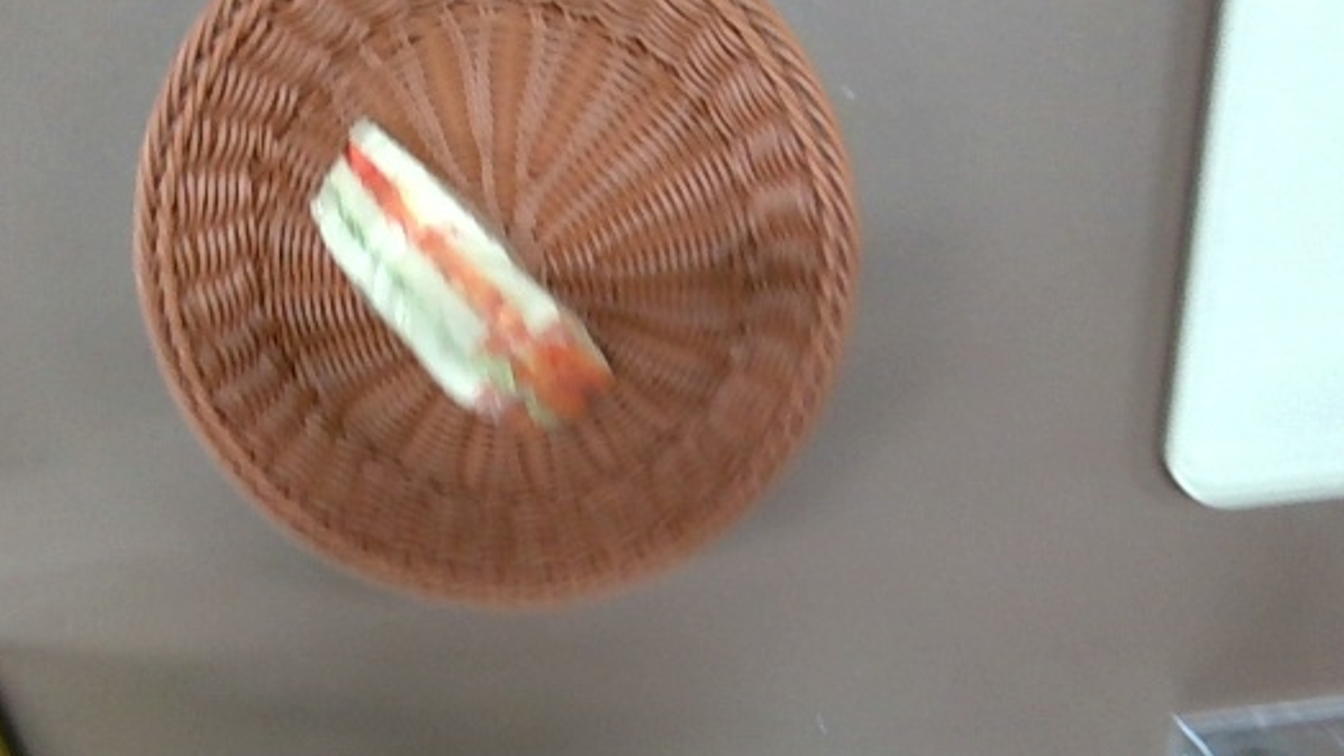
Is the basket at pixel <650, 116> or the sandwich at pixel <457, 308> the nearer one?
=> Pretty sure it's the sandwich.
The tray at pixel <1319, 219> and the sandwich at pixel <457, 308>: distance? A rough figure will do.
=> roughly 40 centimeters
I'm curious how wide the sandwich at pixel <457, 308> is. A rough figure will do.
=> The sandwich at pixel <457, 308>: about 5 centimeters.
